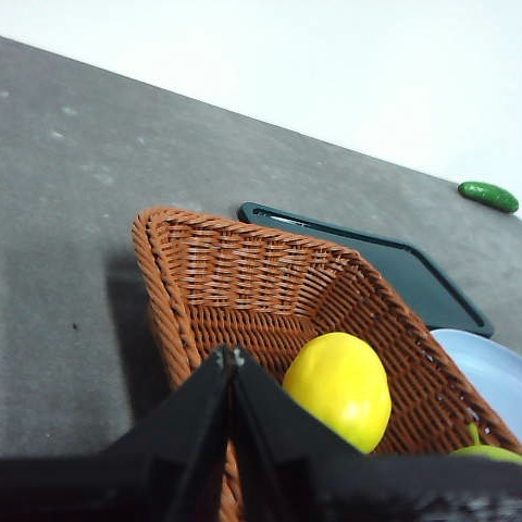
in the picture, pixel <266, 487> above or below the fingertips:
Below.
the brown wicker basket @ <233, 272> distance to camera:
34.7 centimetres.
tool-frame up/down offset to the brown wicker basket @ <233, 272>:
5.7 centimetres down.
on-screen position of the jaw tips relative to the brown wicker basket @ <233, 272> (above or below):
Below.
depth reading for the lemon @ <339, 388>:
23.9 centimetres.
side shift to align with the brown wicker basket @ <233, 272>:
0.2 centimetres right.
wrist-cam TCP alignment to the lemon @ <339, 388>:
5.3 centimetres right / 7.0 centimetres down.
